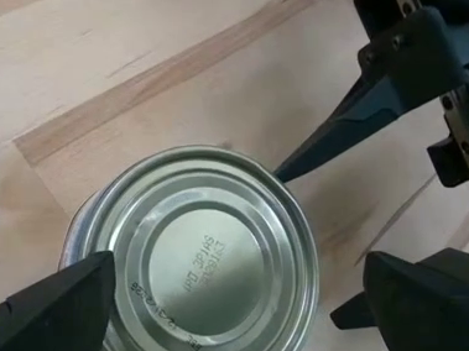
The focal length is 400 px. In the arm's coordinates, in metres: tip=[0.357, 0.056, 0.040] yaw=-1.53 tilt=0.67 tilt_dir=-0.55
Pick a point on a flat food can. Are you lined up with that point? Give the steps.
Flat food can: at (202, 267)
Going straight down, the gripper lands at: (217, 267)
Gap right in the image ~ -0.005 m
Gap up in the image ~ -0.001 m
Image right, in the arm's axes = (cos(yaw), sin(yaw)) = (cos(-1.53), sin(-1.53)) = (0.041, -0.999)
Image up, in the arm's axes = (-sin(yaw), cos(yaw)) = (0.999, 0.041)
Move = gap right * image right + gap up * image up = -0.005 * (0.041, -0.999) + (-0.001) * (0.999, 0.041) = (-0.001, 0.005) m
Target = tip + move = (0.357, 0.056) + (-0.001, 0.005) = (0.356, 0.061) m
Length of the move = sqrt((-0.001)**2 + 0.005**2) = 0.005 m
Lined up (within 0.02 m)? 0.005 < 0.02, so yes
